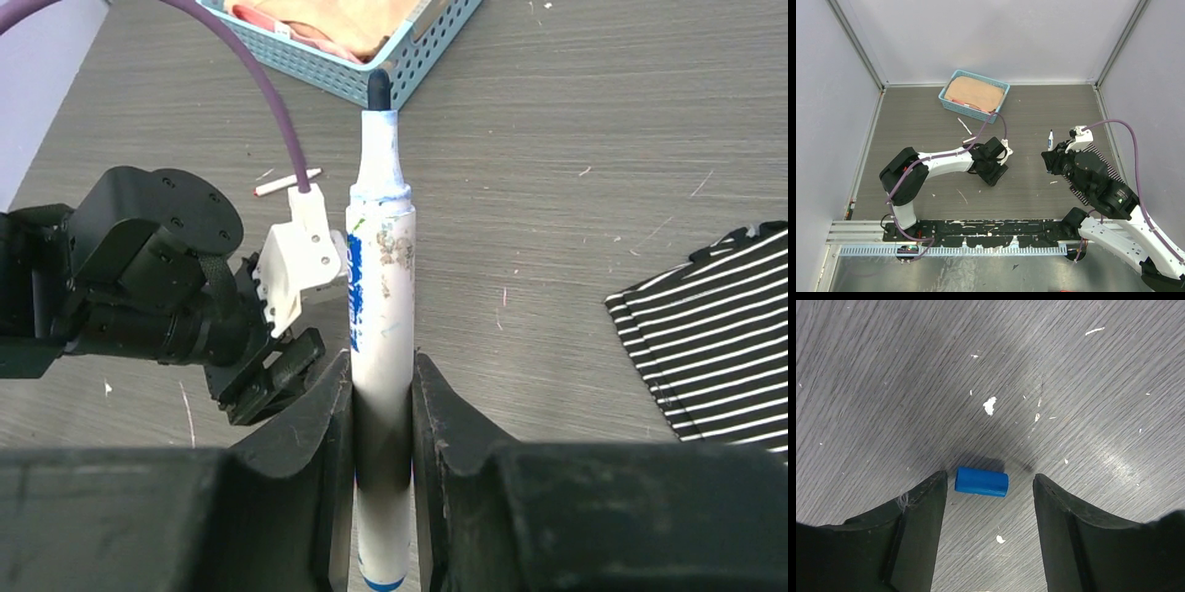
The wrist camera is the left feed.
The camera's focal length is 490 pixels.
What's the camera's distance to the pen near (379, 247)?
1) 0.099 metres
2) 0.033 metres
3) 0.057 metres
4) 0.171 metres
1)
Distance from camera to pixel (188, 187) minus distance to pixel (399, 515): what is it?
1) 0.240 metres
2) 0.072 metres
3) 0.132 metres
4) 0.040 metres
3)
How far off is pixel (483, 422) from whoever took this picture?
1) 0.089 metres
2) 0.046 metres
1)
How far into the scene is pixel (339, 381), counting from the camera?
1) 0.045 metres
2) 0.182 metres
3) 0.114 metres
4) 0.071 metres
3)
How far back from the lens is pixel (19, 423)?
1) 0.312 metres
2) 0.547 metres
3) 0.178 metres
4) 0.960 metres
2)
